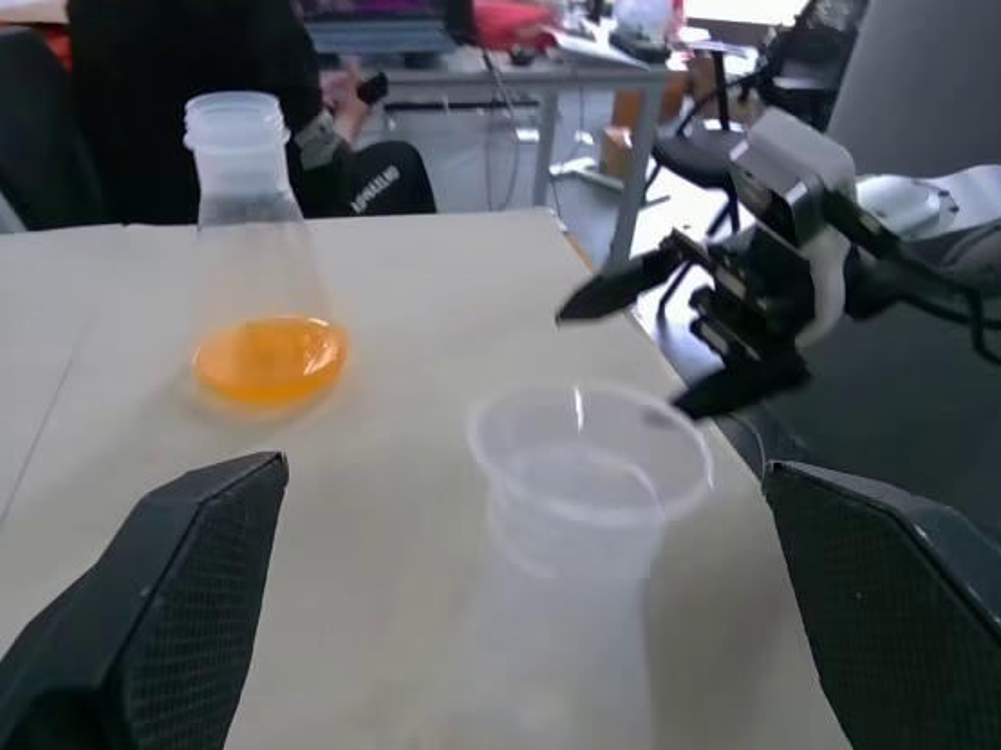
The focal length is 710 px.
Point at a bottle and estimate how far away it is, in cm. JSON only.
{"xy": [273, 351], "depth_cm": 44.4}
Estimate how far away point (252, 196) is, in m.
0.384
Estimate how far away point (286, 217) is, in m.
0.405
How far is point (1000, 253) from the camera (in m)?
0.335
